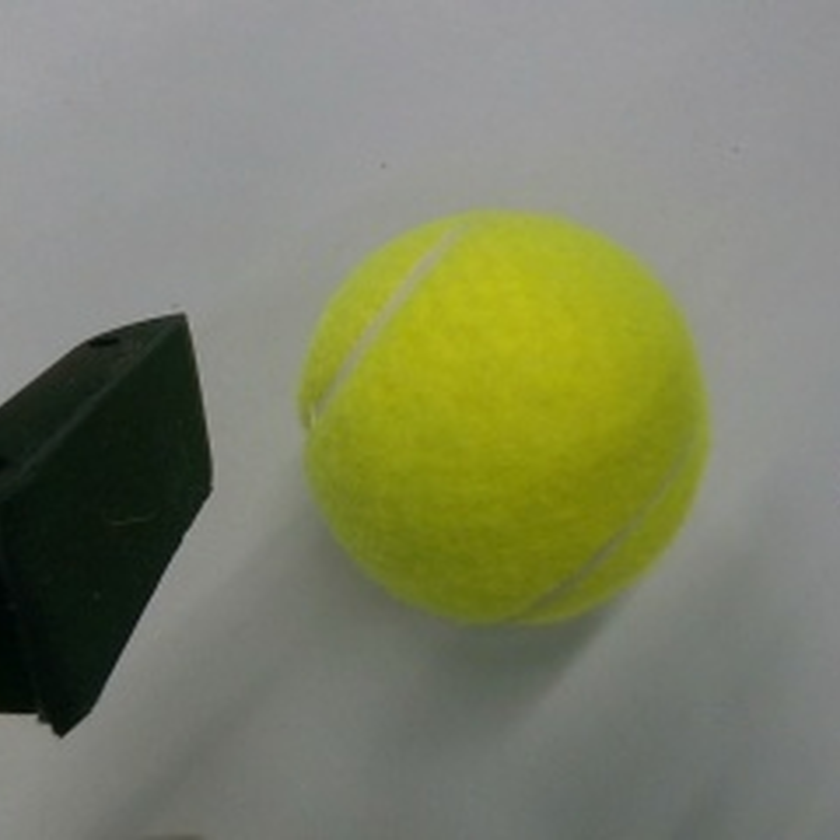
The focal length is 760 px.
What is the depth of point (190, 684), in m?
0.139
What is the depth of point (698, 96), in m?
0.191
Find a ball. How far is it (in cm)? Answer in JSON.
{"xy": [502, 414], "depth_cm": 9.5}
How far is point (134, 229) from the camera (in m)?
0.162
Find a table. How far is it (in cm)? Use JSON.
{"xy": [792, 159], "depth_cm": 19.0}
